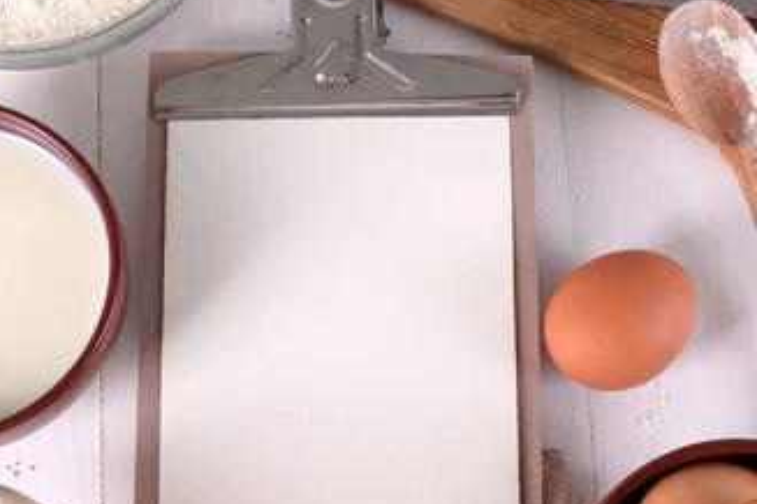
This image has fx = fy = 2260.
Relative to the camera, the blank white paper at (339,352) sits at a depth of 86.0 cm.
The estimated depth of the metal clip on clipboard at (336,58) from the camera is 87.6 cm.
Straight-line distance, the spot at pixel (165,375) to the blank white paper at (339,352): 6.7 cm.
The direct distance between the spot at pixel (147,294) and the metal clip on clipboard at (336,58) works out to 11.8 cm.
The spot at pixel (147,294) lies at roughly 87.2 cm from the camera.
